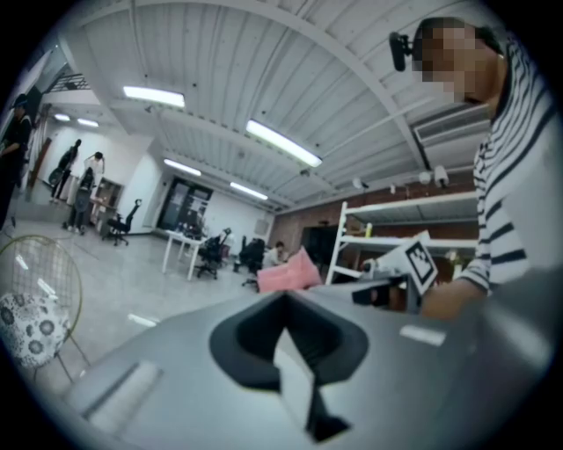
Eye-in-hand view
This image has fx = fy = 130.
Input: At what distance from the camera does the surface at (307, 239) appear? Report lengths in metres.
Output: 2.72 m.
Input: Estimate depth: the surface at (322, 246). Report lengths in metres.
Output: 2.30 m.
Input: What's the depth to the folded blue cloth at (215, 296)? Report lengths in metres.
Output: I can't find the folded blue cloth in this picture.
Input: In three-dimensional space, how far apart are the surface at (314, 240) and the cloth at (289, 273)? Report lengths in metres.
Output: 2.45 m.
